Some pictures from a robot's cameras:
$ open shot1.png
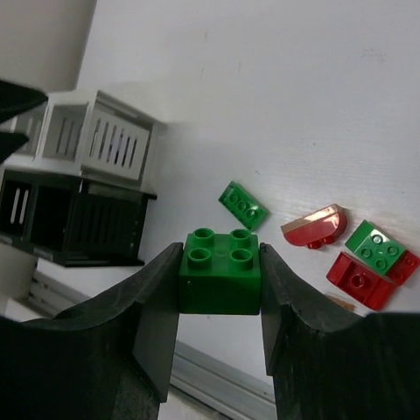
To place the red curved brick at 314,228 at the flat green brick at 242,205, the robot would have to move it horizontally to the left in the image.
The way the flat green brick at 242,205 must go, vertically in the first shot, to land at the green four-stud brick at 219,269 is down.
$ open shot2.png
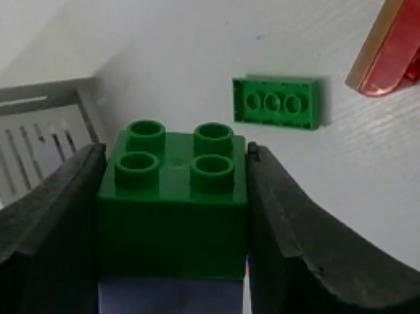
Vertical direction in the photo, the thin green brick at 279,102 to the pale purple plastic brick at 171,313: down.
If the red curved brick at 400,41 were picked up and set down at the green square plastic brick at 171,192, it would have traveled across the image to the left.
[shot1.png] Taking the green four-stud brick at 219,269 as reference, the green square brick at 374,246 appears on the right side in the photo.
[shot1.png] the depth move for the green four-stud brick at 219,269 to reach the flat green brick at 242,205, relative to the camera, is farther
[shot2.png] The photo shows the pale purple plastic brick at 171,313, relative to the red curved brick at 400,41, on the left.
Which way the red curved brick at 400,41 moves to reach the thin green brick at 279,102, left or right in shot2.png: left.
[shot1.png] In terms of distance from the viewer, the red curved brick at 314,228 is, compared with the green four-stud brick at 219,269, farther.
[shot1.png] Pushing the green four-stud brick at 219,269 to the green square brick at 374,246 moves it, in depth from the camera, farther
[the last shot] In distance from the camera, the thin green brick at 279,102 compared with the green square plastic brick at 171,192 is farther.
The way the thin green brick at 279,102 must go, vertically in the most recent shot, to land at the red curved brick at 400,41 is up.
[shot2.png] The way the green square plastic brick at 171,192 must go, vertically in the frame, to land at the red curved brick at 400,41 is up.
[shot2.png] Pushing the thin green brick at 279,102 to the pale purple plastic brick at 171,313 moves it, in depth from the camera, closer
